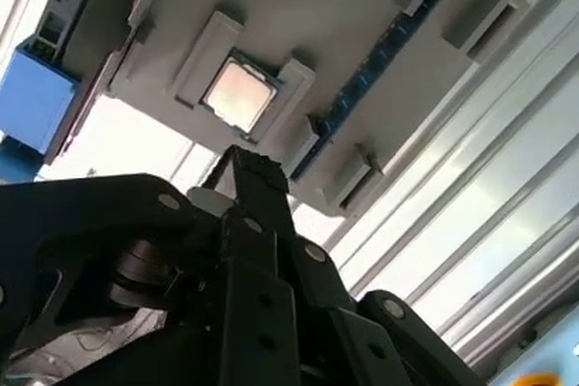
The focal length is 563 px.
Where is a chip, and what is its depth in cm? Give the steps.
Pixel: (240, 94)
Edge pixels: (223, 119), (255, 72)
Size in the image = sqrt((255 - 223)^2 + (119 - 72)^2) = 57 px
Real size: about 3.2 cm
Distance from the camera = focal length * real size / size in the image = 563 * 3.2 / 57 = 31.6 cm
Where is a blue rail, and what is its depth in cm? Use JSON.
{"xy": [31, 96], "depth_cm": 16.7}
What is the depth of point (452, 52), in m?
0.306
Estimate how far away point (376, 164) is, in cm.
32.8
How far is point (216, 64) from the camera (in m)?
0.304
